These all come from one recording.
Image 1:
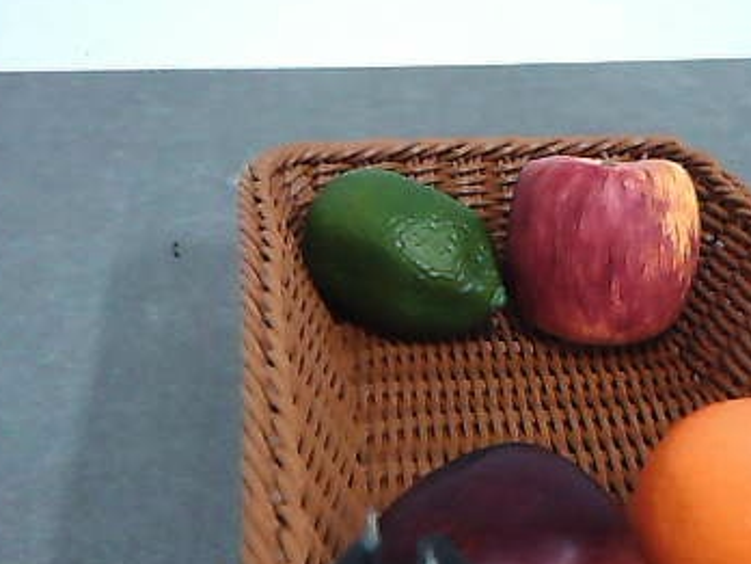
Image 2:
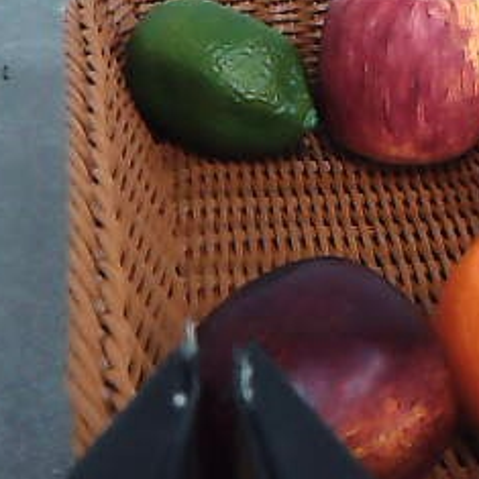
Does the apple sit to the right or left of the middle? right
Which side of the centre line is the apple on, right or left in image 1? right
